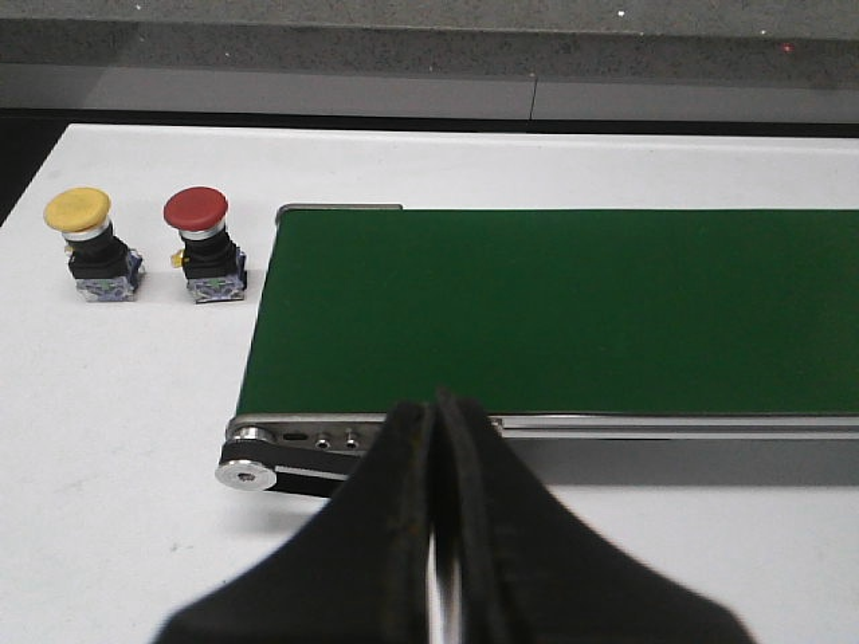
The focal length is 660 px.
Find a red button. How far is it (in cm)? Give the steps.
Position in the image: (195, 208)
Opposite edges: (164, 208), (226, 208)
Size in the image = 226 - 164 = 62 px
True size: about 3.7 cm
Depth = focal length * true size / size in the image = 660 * 3.7 / 62 = 39.4 cm
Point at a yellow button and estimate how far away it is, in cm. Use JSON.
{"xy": [75, 211], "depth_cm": 40.6}
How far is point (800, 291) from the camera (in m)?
0.375
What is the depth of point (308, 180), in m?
0.548
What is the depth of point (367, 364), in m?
0.339
